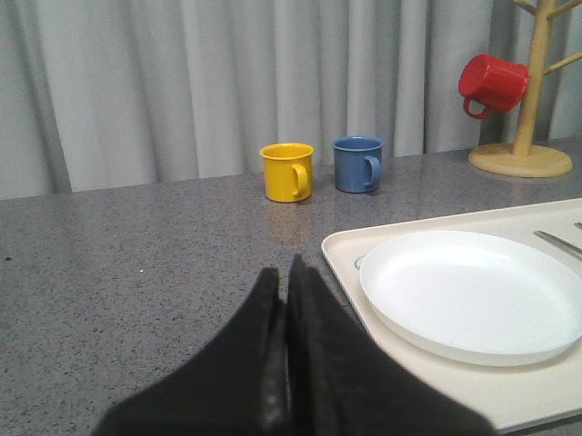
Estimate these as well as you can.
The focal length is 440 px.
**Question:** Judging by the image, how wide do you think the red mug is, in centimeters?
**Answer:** 10.1 centimeters

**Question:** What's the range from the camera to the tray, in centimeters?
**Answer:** 29.7 centimeters

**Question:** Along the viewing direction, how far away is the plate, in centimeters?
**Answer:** 39.7 centimeters

